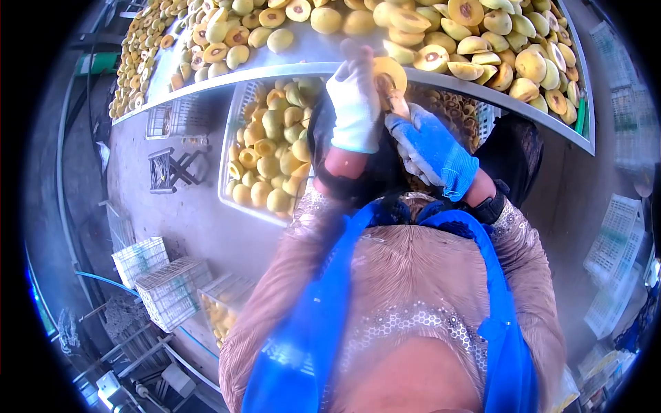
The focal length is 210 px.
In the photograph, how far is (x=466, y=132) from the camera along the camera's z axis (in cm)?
52.0

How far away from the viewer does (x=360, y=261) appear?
22.7 centimetres

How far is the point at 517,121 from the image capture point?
1.015 feet

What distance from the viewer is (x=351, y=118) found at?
0.757 feet

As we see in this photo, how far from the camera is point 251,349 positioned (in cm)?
14.2

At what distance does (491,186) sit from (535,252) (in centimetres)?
13.6

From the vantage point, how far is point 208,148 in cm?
93.8

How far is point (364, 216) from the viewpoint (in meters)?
0.24

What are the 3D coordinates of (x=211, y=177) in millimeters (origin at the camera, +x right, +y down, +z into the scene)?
(-756, -185, 979)

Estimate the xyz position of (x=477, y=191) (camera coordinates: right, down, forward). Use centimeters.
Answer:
(15.6, -2.4, 22.3)

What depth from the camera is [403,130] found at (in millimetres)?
228

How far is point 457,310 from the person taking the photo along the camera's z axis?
16.3 cm

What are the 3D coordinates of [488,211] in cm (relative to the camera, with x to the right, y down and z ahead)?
(17.5, 0.1, 22.4)
